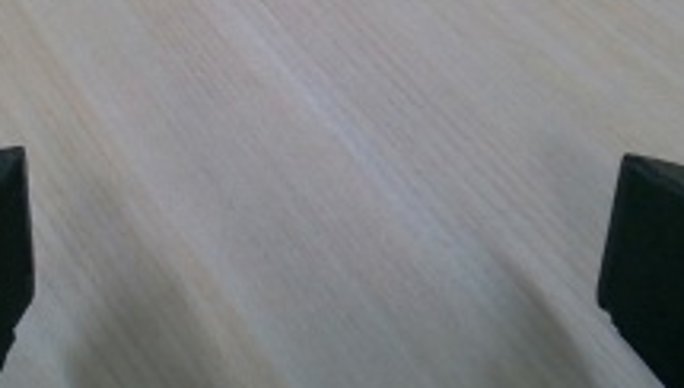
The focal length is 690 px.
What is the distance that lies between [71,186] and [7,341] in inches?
1.65

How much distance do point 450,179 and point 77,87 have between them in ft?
0.233

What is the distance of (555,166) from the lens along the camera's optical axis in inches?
5.06

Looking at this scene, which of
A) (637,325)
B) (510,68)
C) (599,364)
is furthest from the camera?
(510,68)

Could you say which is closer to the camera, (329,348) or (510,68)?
(329,348)

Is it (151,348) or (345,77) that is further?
(345,77)

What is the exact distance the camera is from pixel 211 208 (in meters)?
0.119

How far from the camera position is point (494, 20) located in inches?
5.53

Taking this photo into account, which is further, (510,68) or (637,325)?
(510,68)

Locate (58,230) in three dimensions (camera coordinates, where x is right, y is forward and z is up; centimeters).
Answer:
(-4.9, 11.4, -0.6)

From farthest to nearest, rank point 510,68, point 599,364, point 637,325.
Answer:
1. point 510,68
2. point 599,364
3. point 637,325

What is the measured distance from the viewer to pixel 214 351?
110 millimetres

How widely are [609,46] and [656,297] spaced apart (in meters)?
0.067

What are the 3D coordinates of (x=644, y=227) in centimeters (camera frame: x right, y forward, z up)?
(3.6, 9.1, -0.4)

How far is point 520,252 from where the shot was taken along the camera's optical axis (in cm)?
12.2

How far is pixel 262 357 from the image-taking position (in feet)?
0.361

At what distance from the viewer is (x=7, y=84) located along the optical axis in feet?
0.406

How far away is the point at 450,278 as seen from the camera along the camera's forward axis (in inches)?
4.66

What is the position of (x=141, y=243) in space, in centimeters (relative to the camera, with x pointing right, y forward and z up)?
(-3.4, 11.5, -0.8)

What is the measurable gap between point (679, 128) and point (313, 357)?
0.079 metres

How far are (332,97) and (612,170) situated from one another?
0.051 metres

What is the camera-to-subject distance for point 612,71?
13.8 cm

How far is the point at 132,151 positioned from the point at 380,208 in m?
0.045
